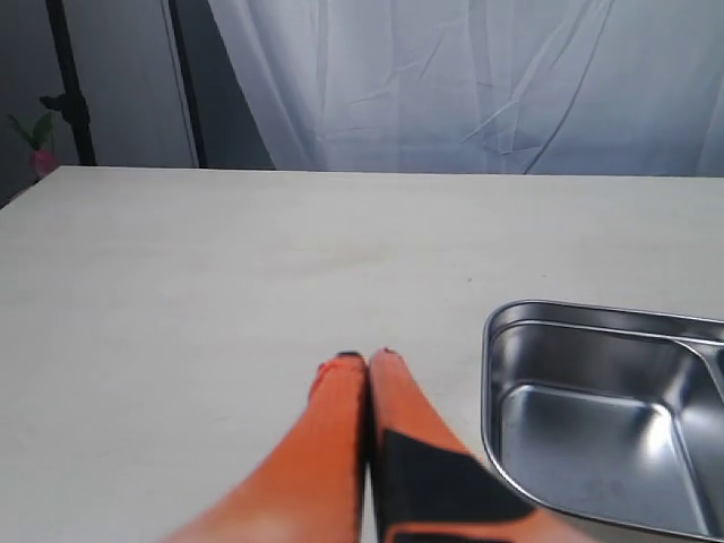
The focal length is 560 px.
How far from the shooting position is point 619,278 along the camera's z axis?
499mm

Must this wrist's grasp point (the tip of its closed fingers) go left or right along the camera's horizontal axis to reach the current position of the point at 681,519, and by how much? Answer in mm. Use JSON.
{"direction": "right", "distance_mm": 170}

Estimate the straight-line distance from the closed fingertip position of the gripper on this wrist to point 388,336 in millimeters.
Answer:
312

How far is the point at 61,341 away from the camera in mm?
426

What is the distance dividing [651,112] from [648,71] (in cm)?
5.5

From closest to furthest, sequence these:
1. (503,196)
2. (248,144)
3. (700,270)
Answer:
(700,270) < (503,196) < (248,144)

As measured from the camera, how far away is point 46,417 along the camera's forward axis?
1.180 feet

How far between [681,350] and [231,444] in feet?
0.92

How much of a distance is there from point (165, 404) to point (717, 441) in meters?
0.33

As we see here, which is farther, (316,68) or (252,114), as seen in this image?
(252,114)

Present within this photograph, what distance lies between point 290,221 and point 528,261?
0.808 ft

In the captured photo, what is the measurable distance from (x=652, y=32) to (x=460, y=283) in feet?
1.45

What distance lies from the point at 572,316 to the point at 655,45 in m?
0.51

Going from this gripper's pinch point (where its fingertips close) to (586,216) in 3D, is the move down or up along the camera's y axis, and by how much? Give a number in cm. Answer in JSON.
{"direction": "up", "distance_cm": 6.4}

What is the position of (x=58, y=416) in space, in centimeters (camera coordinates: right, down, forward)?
(-19.4, 10.9, 36.1)

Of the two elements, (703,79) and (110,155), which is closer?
(703,79)

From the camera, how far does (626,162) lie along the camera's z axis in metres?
0.78

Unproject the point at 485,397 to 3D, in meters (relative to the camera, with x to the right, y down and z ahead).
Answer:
(0.066, 0.080, 0.295)

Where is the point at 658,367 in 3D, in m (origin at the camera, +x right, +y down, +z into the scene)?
(0.189, 0.076, 0.356)

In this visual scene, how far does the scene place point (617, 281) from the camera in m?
0.49

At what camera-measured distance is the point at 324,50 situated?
730 mm

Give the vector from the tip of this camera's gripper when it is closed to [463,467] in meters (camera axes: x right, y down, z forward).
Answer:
(0.012, -0.003, -0.045)

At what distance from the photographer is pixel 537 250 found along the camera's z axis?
1.770 ft

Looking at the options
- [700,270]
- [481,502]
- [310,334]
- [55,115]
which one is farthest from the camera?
[55,115]

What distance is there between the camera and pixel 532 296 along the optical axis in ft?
1.55

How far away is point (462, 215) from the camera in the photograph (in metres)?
0.61
